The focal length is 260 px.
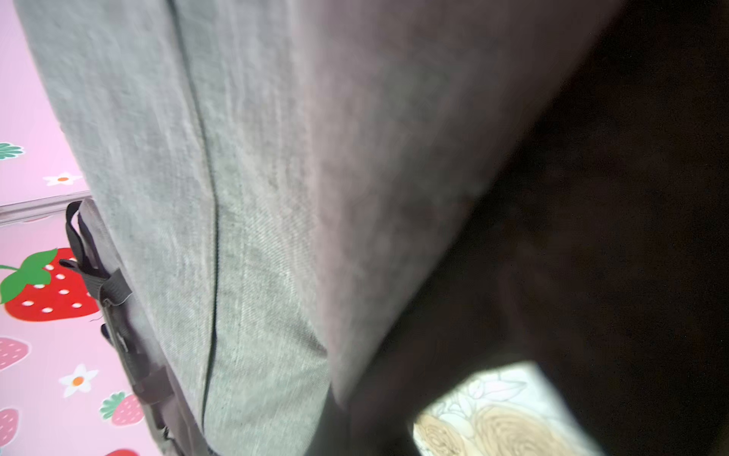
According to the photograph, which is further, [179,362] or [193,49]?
[179,362]

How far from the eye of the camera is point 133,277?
0.382 ft

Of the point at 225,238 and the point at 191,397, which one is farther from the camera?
the point at 191,397

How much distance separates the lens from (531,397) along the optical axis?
8.5cm

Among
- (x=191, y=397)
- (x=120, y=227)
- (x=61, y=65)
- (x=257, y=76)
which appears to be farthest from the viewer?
(x=191, y=397)

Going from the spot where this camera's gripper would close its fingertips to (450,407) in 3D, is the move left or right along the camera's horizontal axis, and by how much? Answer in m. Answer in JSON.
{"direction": "right", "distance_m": 0.038}

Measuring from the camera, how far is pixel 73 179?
639mm

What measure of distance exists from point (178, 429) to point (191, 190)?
0.426 meters

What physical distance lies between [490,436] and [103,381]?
3.065ft

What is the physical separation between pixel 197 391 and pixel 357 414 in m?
0.104

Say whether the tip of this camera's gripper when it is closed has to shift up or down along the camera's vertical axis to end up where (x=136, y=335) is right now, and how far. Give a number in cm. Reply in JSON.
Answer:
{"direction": "down", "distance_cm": 10.2}

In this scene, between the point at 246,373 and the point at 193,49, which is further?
the point at 246,373

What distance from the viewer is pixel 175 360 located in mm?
123

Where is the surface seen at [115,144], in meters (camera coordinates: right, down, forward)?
(-0.087, -0.027, 0.091)

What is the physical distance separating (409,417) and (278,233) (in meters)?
0.062

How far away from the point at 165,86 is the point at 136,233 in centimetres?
6.4

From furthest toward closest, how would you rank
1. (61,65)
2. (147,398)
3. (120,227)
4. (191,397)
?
(147,398), (191,397), (120,227), (61,65)

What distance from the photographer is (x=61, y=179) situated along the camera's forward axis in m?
0.622

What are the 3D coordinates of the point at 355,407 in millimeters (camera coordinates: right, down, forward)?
(-1, 45, 69)

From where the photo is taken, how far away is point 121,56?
7.3cm

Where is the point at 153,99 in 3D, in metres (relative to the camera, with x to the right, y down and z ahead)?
(-0.061, -0.035, 0.075)

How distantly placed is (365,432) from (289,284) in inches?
1.88

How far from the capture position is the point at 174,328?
0.380ft

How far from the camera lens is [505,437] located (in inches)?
3.78

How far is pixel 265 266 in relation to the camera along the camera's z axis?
89 millimetres

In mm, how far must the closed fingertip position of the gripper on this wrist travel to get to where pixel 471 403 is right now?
46

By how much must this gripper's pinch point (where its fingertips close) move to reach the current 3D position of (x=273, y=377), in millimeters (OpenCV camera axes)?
(-39, 13, 20)
